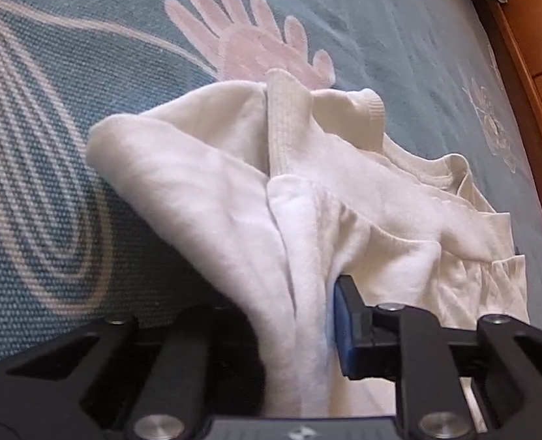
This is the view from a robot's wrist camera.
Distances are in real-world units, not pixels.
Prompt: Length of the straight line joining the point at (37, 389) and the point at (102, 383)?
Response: 1.2cm

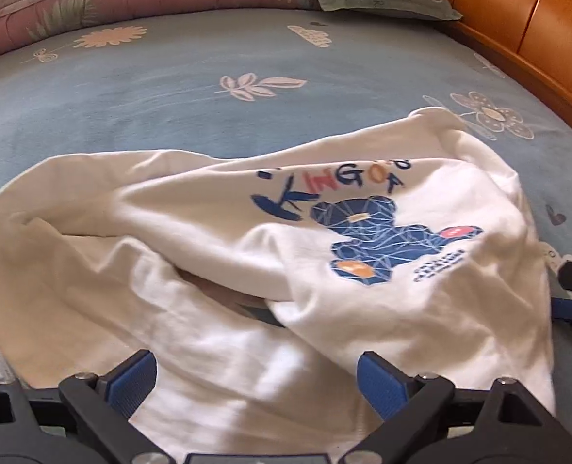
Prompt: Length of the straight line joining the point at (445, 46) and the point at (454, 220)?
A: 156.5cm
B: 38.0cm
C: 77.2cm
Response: C

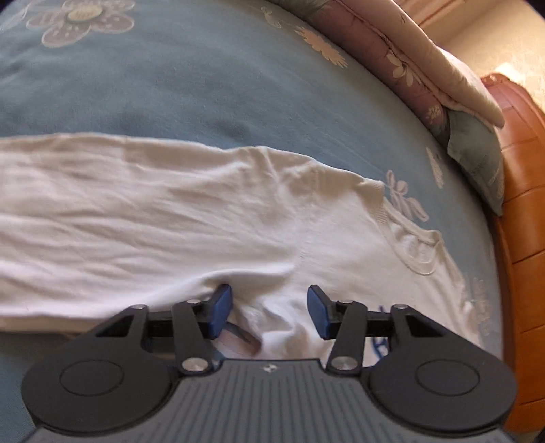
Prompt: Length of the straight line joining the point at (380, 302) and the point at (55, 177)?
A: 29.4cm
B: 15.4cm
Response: A

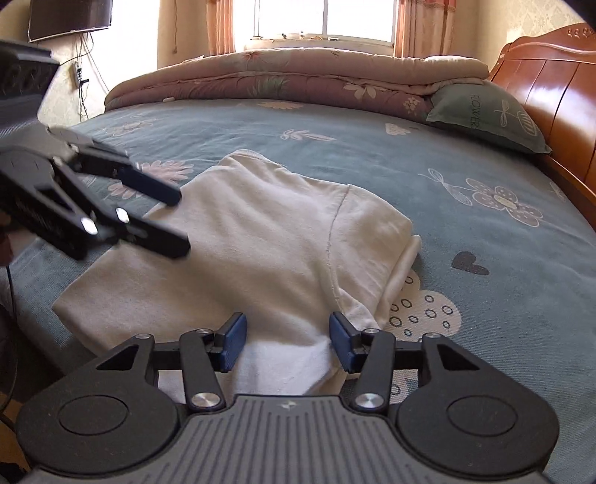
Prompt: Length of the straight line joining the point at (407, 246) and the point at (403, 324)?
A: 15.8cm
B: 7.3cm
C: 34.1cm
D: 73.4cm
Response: B

